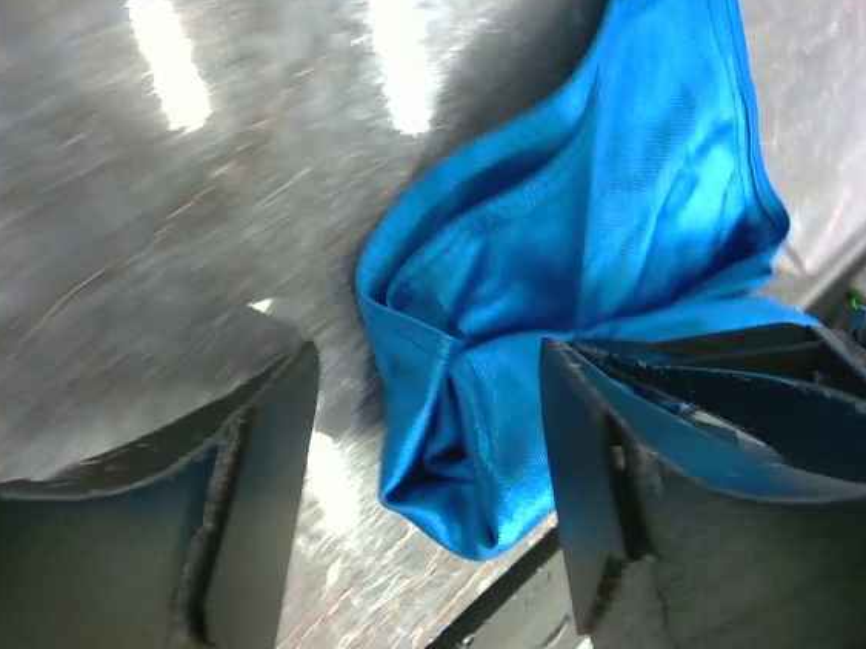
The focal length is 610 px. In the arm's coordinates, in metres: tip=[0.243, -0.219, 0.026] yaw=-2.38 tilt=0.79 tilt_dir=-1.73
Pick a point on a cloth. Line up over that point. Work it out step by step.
Cloth: at (617, 214)
Going straight down, the gripper lands at: (398, 338)
Offset right in the picture ≈ 0.093 m
Offset up in the picture ≈ 0.014 m
Picture right, in the arm's axes = (cos(yaw), sin(yaw)) = (cos(-2.38), sin(-2.38)) = (-0.724, -0.690)
Picture up, in the arm's axes = (-sin(yaw), cos(yaw)) = (0.690, -0.724)
Move = offset right × picture right + offset up × picture up = 0.093 × (-0.724, -0.690) + 0.014 × (0.690, -0.724) = (-0.058, -0.074) m
Target = tip + move = (0.243, -0.219) + (-0.058, -0.074) = (0.185, -0.293) m
Distance to move = √((-0.058)² + (-0.074)²) = 0.094 m
Already lined up (within 0.02 m)? 0.094 ≥ 0.02, so no
